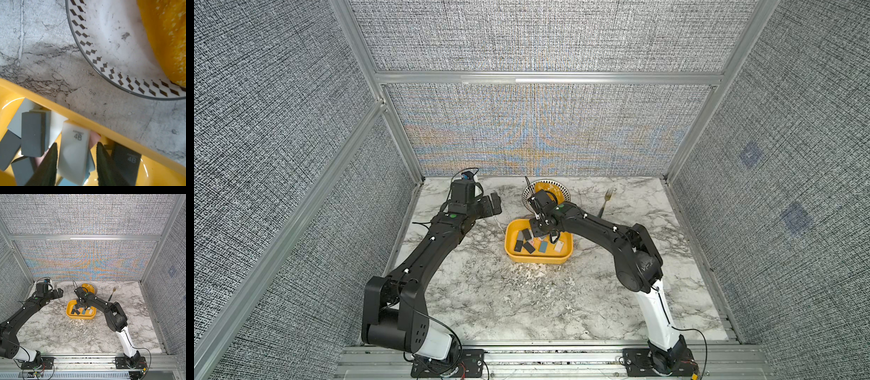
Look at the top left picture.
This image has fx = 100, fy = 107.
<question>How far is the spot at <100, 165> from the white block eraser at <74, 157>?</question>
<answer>around 0.025 metres</answer>
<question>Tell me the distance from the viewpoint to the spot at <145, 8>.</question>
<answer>around 0.110 metres</answer>
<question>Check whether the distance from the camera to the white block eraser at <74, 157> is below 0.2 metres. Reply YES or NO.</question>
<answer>YES</answer>
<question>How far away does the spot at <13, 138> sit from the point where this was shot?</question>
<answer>around 0.122 metres</answer>
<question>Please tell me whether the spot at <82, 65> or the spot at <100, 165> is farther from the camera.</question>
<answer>the spot at <82, 65></answer>
